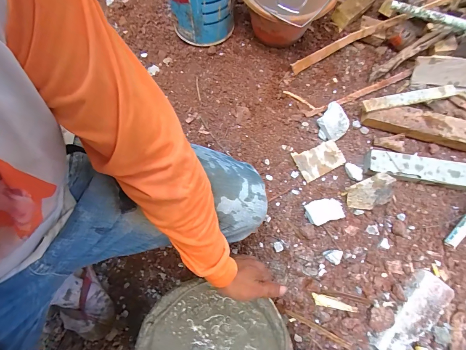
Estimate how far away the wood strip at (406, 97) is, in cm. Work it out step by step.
Endpoints: (362, 107), (460, 89)
True size ≈ 25.0 cm
Size in pixels = √((460 - 362)² + (107 - 89)²) = 100 px
Focal length ≈ 260 px
Distance = focal length × true size / size in pixels = 260 × 25.0 / 100 = 65.0 cm
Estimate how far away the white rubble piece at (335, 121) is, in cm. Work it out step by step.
Endpoints: (333, 101), (333, 141)
True size ≈ 10.3 cm
Size in pixels = 141 - 101 = 40 px
Distance = focal length × true size / size in pixels = 260 × 10.3 / 40 = 67.0 cm
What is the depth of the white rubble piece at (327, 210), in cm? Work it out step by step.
Endpoints: (305, 216), (341, 204)
True size ≈ 8.7 cm
Size in pixels = √((341 - 305)² + (216 - 204)²) = 38 px
Distance = focal length × true size / size in pixels = 260 × 8.7 / 38 = 59.5 cm
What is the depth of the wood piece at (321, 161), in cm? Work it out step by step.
Endpoints: (298, 169), (338, 148)
True size ≈ 11.3 cm
Size in pixels = √((338 - 298)² + (169 - 148)²) = 45 px
Distance = focal length × true size / size in pixels = 260 × 11.3 / 45 = 65.3 cm
